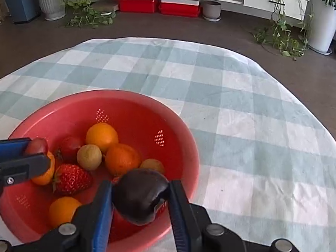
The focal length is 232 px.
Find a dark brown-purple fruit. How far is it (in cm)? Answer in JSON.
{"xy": [140, 197], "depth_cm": 10.8}
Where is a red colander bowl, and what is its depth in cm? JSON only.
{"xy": [176, 126], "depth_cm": 22.8}
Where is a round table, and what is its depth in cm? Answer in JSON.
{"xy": [251, 138], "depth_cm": 28.1}
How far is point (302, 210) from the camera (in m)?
0.202
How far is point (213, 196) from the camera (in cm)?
22.9
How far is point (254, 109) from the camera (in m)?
0.319
